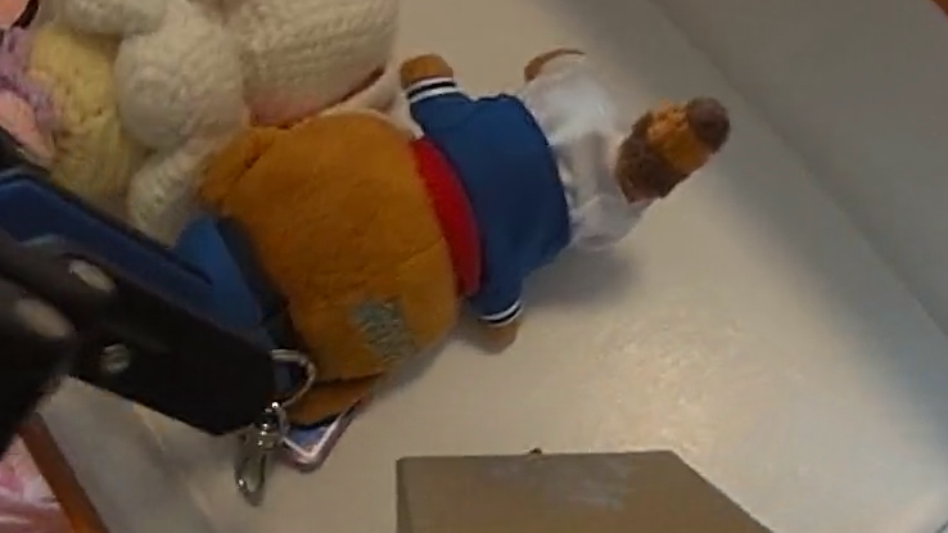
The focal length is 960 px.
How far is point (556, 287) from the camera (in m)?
0.280
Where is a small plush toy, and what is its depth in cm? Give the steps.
Position in the image: (374, 226)
Edges: (271, 280), (681, 104)
Size in pixels = sqrt((681 - 271)^2 + (280 - 104)^2) = 446 px
Actual size: about 10.5 cm
Distance = focal length * actual size / size in pixels = 960 * 10.5 / 446 = 22.6 cm
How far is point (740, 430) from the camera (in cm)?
27.5
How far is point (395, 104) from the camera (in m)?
0.281
